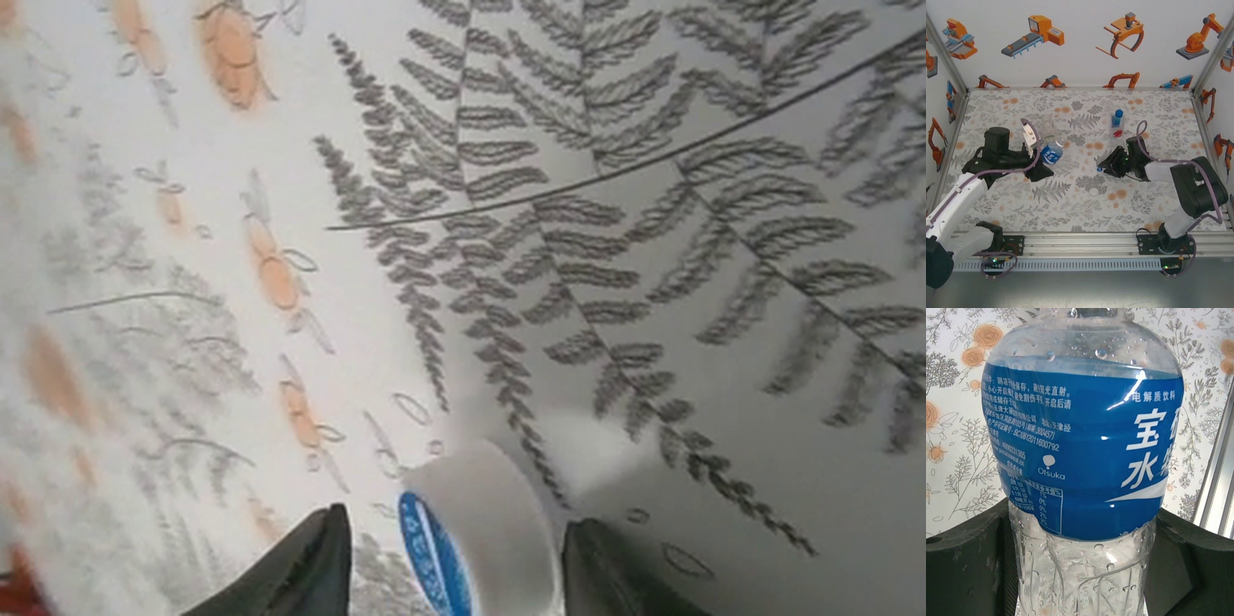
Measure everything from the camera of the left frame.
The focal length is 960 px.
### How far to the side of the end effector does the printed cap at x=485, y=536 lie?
Right: 0.4cm

